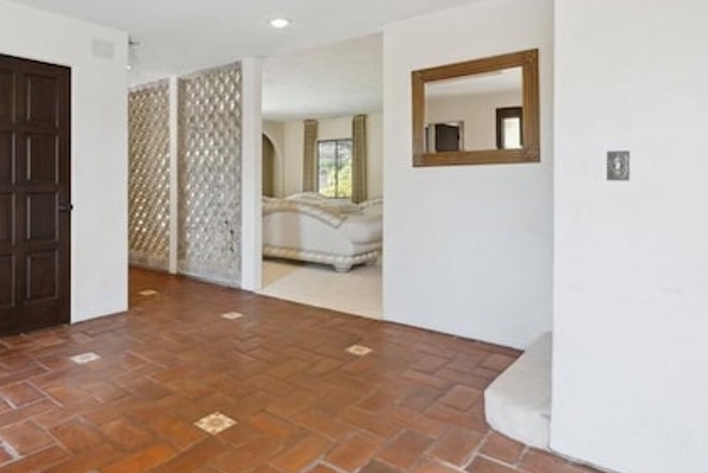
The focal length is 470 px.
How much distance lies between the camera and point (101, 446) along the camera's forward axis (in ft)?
5.80

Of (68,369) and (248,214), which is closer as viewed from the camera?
(68,369)

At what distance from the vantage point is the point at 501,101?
310 cm

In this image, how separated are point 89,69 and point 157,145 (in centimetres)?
216

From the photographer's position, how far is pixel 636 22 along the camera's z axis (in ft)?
5.58

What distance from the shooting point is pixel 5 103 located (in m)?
2.76

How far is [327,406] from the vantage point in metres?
2.23

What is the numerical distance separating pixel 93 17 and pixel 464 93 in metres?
2.67

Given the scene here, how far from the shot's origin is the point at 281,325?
3.43 meters

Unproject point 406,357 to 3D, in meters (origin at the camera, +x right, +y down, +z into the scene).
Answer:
(0.28, 0.70, 2.92)

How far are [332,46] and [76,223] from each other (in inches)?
110

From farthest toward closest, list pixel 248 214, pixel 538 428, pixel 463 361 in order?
pixel 248 214 → pixel 463 361 → pixel 538 428

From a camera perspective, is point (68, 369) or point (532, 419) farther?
point (68, 369)

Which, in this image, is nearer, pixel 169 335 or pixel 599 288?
pixel 599 288

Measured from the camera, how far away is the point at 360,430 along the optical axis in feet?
6.73

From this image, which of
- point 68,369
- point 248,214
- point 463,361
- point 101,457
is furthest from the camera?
point 248,214

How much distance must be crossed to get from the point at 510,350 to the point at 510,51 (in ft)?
6.15

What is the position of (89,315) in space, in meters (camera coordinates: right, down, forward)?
(-2.00, 0.59, 3.38)

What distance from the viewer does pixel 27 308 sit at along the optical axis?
3.02 meters

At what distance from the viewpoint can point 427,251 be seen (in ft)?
11.4

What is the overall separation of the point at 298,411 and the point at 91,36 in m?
3.01

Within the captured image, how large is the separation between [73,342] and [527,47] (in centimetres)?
341

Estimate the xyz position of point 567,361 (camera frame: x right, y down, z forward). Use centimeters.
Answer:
(78, 46, 193)
